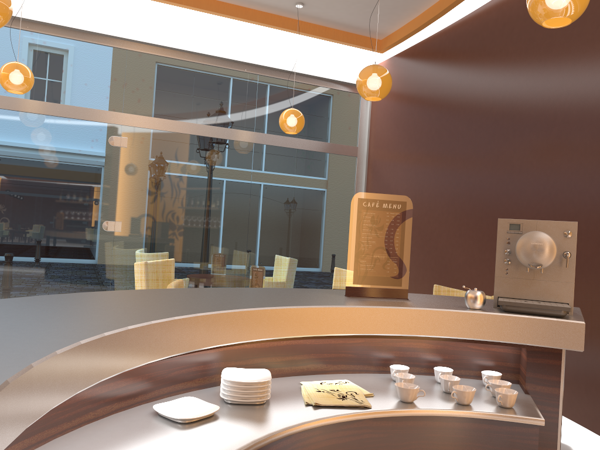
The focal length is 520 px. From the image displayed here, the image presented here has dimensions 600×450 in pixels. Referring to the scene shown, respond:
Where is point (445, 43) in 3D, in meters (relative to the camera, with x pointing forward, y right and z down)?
(5.89, 1.65, -2.06)

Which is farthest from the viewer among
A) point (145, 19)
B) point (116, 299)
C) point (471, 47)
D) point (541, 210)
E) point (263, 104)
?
point (263, 104)

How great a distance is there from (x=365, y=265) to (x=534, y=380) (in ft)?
2.37

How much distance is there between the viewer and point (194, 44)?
6382mm

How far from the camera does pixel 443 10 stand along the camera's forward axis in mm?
5607

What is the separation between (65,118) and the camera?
19.4 feet

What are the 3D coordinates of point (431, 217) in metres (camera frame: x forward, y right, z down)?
(5.92, 1.50, -0.08)

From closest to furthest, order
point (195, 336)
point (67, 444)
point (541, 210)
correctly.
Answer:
point (67, 444) < point (195, 336) < point (541, 210)

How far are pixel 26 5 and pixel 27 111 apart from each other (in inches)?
44.7

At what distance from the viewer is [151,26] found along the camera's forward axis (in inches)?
243

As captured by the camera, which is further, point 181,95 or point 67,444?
point 181,95

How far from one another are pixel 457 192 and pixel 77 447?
493 centimetres

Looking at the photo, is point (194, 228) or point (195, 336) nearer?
point (195, 336)

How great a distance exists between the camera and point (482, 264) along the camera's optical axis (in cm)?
505

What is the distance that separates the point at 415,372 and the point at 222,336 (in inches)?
34.9

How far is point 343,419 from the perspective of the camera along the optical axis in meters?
1.49

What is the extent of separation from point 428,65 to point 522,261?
481 cm

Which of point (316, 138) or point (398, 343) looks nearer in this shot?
point (398, 343)

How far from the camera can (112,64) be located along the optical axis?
6.09m

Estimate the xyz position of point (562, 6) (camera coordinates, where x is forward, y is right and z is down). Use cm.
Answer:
(256, 129, -108)

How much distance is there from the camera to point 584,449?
3.54 meters

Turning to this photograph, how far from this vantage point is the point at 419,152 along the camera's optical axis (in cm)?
624

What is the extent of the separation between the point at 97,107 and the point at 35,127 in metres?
0.70
